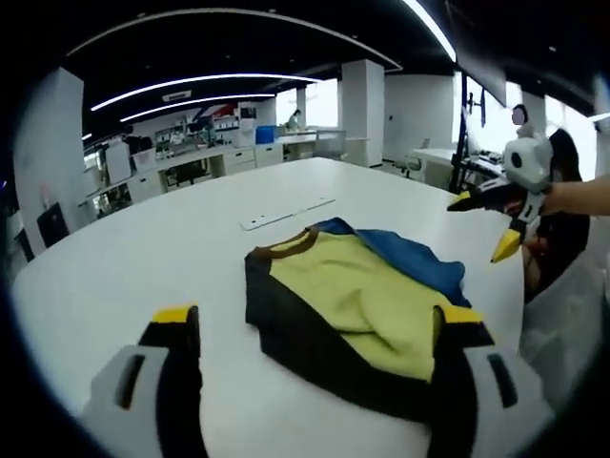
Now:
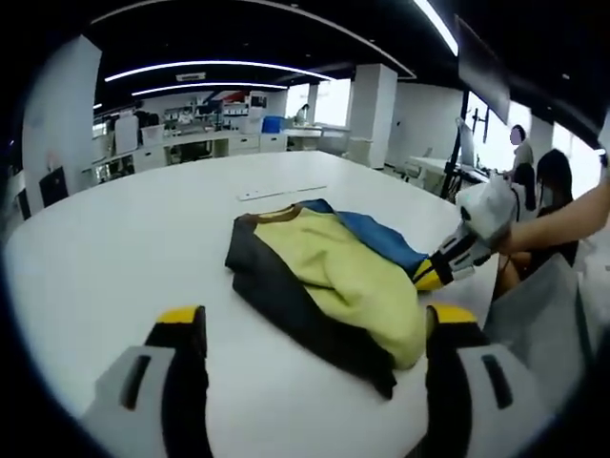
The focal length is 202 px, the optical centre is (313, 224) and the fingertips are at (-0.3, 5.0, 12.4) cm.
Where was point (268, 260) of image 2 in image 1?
[293, 309]
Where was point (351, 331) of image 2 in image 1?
[402, 379]
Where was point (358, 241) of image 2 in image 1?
[389, 267]
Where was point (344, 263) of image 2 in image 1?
[381, 299]
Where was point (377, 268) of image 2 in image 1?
[417, 298]
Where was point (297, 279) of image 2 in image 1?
[333, 328]
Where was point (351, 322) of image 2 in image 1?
[403, 372]
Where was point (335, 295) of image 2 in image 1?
[379, 340]
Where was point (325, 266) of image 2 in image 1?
[362, 308]
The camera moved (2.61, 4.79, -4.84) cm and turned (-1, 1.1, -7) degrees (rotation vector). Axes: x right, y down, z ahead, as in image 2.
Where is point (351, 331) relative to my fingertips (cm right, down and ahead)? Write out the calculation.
In image 1: (402, 379)
Lens distortion: too large to triangulate
Depth ≈ 19.7 cm
Right of the camera ≈ 4.1 cm
Down from the camera ≈ 11.8 cm
Offset = (right, down, depth) - fingertips = (4.1, 11.8, 19.7) - (-0.3, 5.0, 12.4) = (4.4, 6.8, 7.3) cm
Between the fingers? no
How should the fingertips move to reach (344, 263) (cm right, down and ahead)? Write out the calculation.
In image 1: (381, 299)
Lens distortion: too large to triangulate
Depth ≈ 31.0 cm
Right of the camera ≈ 4.9 cm
Down from the camera ≈ 6.2 cm
Offset = (right, down, depth) - fingertips = (4.9, 6.2, 31.0) - (-0.3, 5.0, 12.4) = (5.2, 1.2, 18.6) cm
Between the fingers? no
